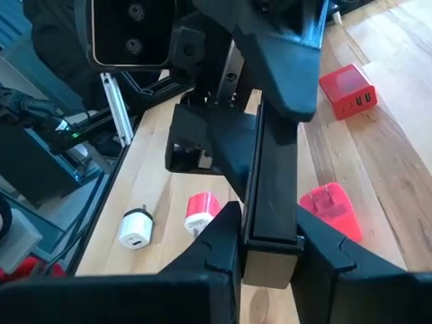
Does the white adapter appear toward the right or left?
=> left
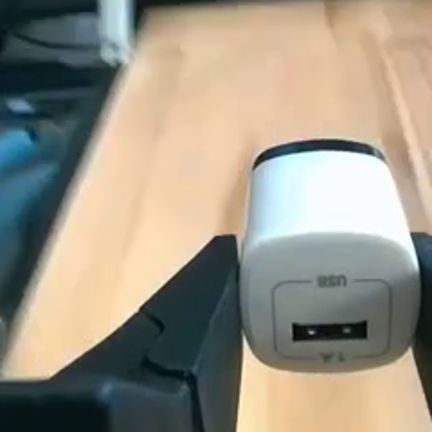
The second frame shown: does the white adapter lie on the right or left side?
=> right
